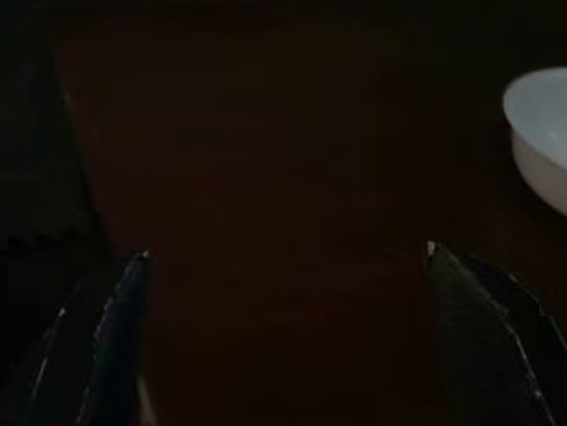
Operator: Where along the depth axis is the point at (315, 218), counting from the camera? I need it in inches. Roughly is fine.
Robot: 14
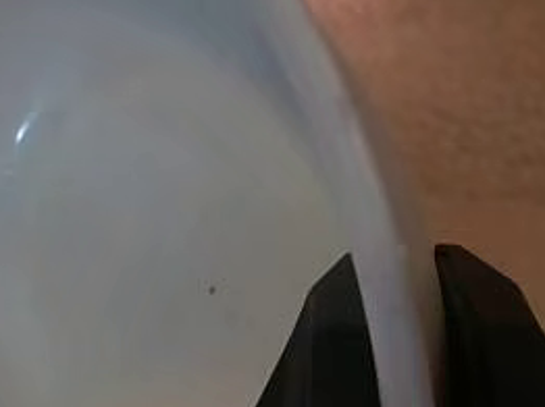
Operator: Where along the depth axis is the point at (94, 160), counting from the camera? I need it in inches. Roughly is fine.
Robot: 6
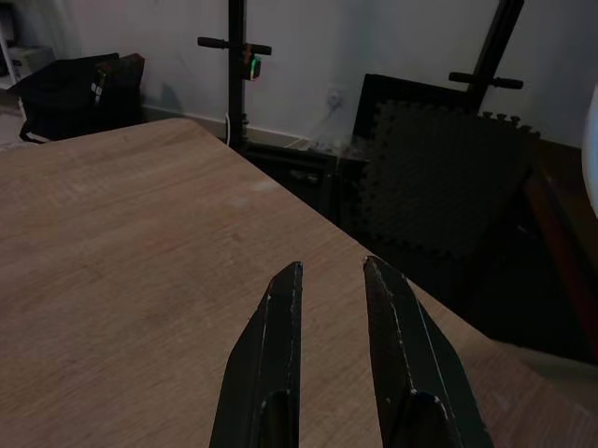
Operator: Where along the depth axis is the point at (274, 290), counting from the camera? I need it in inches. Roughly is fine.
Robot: 4
